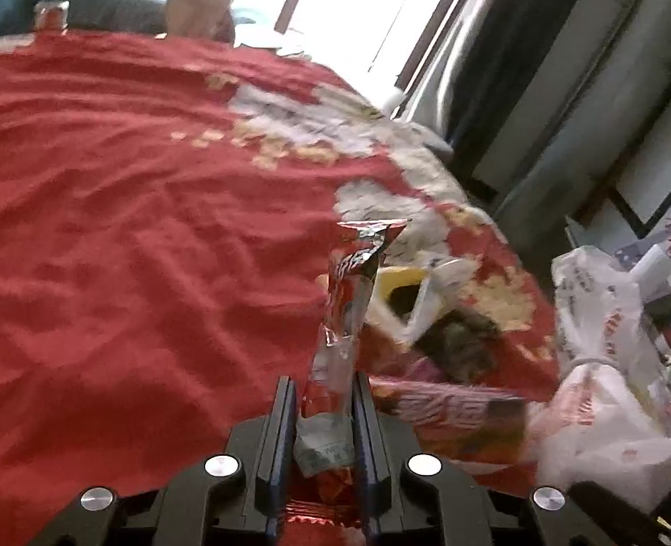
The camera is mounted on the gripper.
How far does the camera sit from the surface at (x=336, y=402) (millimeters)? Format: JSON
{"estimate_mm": 105}
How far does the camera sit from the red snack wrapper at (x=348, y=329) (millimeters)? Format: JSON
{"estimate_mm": 115}
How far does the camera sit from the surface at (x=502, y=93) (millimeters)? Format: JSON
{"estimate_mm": 1738}
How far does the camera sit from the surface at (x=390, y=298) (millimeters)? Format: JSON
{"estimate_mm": 230}
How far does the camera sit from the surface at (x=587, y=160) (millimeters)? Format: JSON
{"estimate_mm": 1546}
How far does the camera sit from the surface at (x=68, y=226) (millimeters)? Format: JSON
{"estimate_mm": 194}
